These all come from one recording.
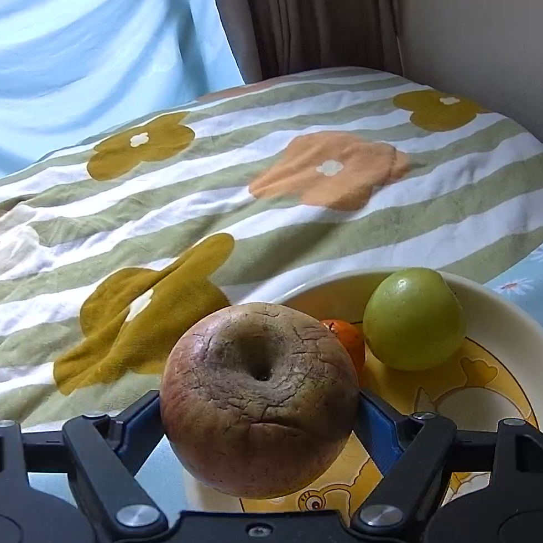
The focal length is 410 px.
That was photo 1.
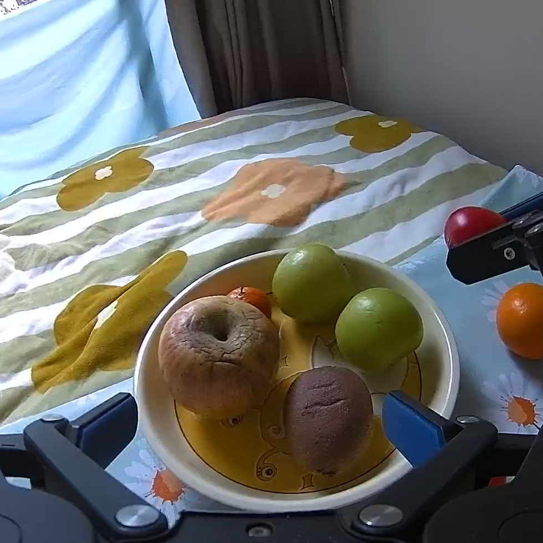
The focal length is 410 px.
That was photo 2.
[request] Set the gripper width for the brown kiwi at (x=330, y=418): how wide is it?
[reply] 48 mm.
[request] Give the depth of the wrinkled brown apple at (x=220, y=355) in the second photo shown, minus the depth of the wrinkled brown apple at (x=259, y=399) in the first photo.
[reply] 96 mm.
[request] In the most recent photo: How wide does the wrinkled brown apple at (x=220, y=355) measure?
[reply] 67 mm.
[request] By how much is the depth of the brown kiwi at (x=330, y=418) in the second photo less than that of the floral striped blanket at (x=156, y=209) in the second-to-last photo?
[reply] 515 mm.
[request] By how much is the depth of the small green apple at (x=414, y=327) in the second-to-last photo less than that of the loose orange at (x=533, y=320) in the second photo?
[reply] 35 mm.
